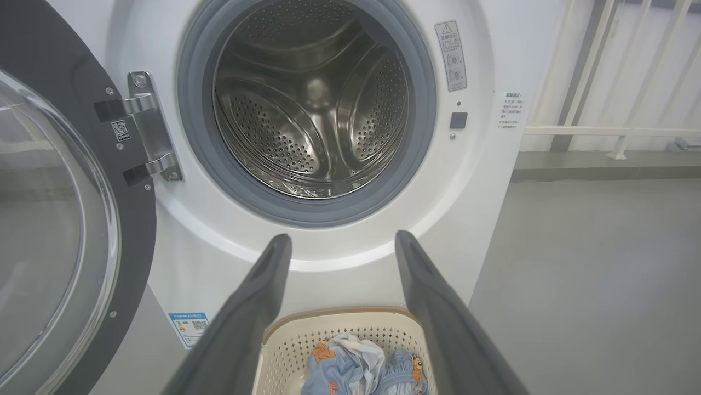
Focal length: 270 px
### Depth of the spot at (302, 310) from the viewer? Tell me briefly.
Around 50.5 cm.

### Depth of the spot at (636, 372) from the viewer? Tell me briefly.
Around 51.6 cm.

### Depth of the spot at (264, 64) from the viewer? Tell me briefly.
Around 60.7 cm.

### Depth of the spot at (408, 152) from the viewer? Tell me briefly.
Around 38.8 cm.

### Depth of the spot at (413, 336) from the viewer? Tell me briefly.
Around 48.2 cm.

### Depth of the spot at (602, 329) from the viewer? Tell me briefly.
Around 60.4 cm.

